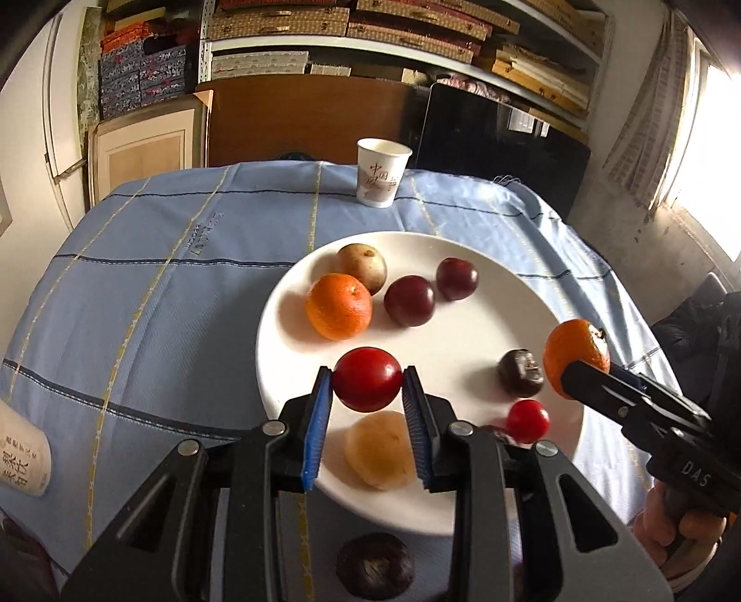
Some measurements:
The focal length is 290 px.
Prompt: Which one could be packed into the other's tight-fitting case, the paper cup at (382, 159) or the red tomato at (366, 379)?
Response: the red tomato

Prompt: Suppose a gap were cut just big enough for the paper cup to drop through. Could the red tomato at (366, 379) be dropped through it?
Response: yes

